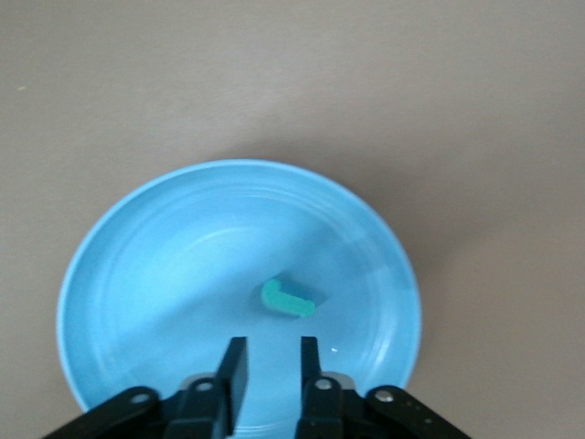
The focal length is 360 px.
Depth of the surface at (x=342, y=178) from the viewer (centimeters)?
I'd say 21.0 cm.
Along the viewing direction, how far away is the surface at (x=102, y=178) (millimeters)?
That's 200 mm.
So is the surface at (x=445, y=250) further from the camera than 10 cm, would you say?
Yes.
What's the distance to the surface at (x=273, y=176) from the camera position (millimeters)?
Around 190 mm.
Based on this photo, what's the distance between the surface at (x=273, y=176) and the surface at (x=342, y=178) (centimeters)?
About 4.4 cm.
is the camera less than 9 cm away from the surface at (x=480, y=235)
No.
